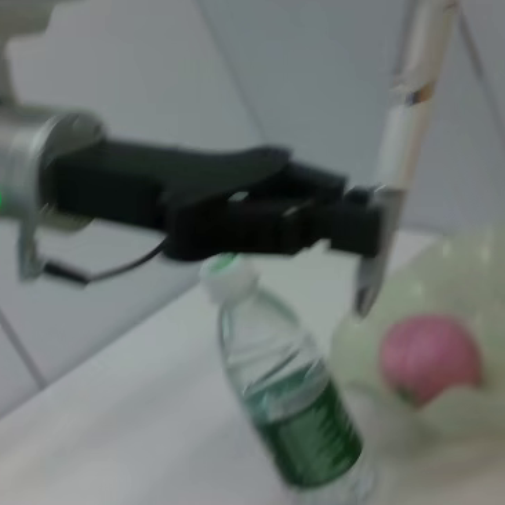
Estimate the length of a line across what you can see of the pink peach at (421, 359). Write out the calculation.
Physical size ≈ 6.5 cm
Opposite edges: (381, 374), (473, 341)
Apparent size = √((473 − 381)² + (374 − 341)²) = 98 px
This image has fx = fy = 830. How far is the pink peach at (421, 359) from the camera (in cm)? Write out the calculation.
Depth = focal length × physical size ÷ apparent size = 830 × 6.5 ÷ 98 = 55.1 cm
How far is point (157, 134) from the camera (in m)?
0.985
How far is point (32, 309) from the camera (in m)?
0.945
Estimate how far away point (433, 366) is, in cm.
54.9
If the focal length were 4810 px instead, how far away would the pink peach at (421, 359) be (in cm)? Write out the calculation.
Depth = focal length × physical size ÷ apparent size = 4810 × 6.5 ÷ 98 = 319.0 cm
